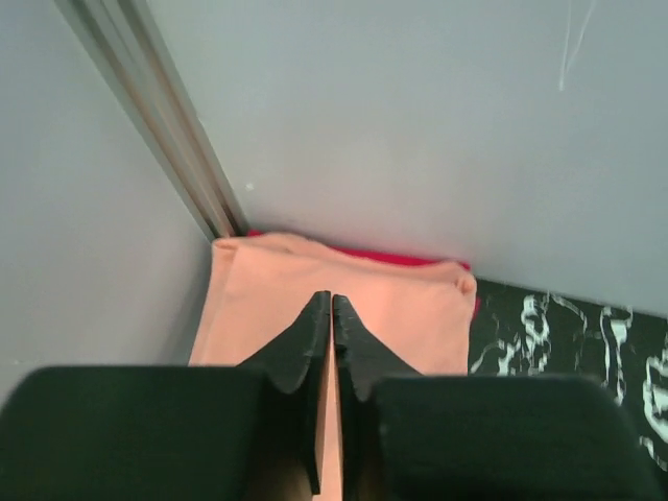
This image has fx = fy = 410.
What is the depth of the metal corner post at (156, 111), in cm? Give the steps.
Actual span ≈ 4.1 cm
Opposite edges: (135, 126), (186, 93)
Span in the image = √((186 - 135)² + (126 - 93)²) = 61 px
Distance from the camera = focal length · actual span / span in the image = 410 · 4.1 / 61 = 27.6 cm
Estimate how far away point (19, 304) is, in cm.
20.6
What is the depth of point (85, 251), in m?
0.243
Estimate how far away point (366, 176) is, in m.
0.311
